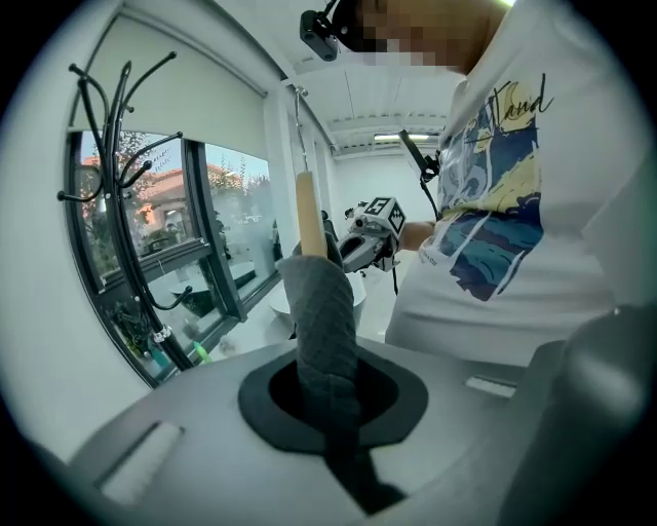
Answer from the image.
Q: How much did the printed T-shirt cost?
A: The photo can't tell us what the T-shirt cost.
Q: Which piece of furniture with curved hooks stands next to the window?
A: A coat rack
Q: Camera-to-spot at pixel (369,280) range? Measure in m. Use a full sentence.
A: The spot at pixel (369,280) has a depth from the camera of 2.34 metres.
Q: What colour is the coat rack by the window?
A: Black
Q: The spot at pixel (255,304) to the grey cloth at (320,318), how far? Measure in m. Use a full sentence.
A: The Euclidean distance from the spot at pixel (255,304) to the grey cloth at (320,318) measures 1.42 metres.
